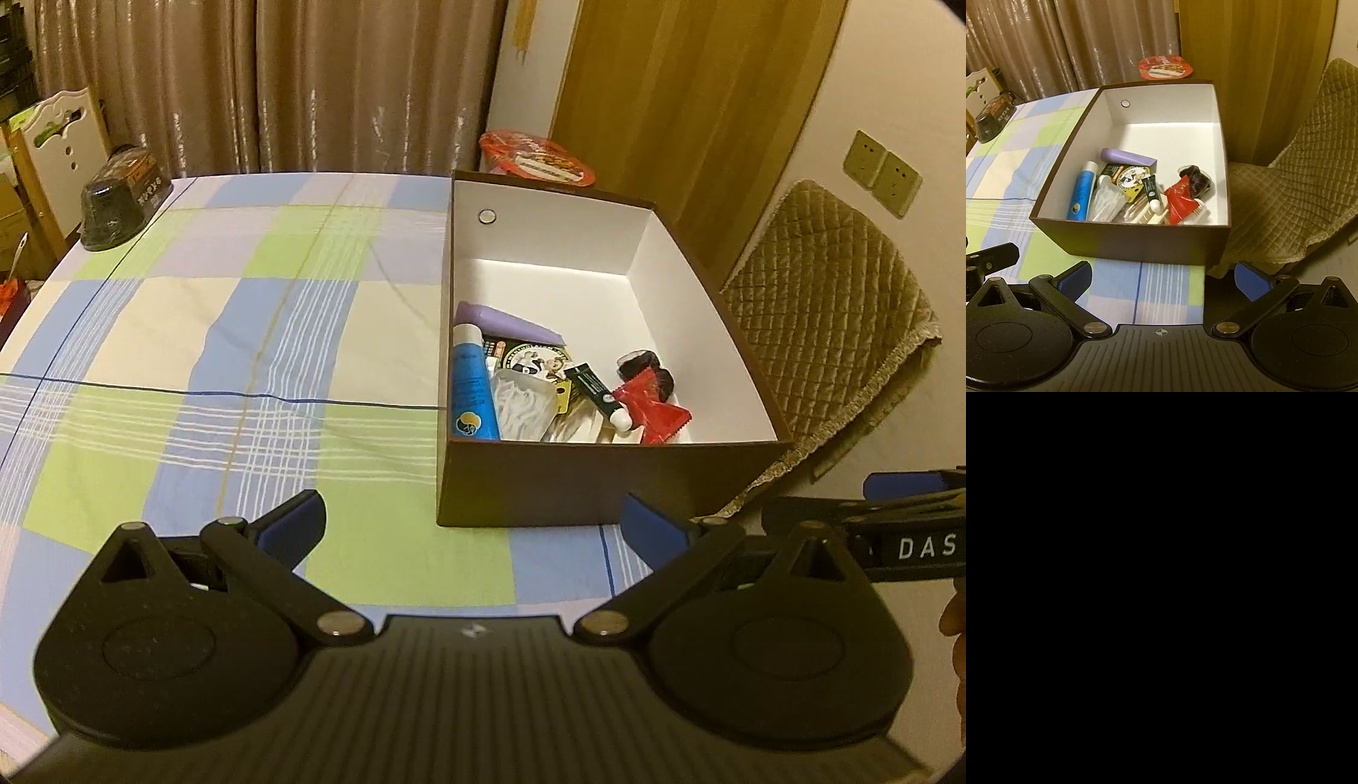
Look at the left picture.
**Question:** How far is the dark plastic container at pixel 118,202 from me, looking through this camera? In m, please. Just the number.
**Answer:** 0.46

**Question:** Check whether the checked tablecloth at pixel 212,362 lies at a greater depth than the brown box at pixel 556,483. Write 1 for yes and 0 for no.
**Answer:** 1

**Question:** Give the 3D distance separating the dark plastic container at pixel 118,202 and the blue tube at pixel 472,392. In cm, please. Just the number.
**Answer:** 59

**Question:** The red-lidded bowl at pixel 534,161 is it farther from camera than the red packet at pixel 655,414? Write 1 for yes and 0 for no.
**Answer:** 1

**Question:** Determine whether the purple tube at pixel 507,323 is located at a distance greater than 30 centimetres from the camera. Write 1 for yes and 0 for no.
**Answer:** 1

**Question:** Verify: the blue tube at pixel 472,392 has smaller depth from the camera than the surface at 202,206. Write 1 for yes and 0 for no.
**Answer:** 1

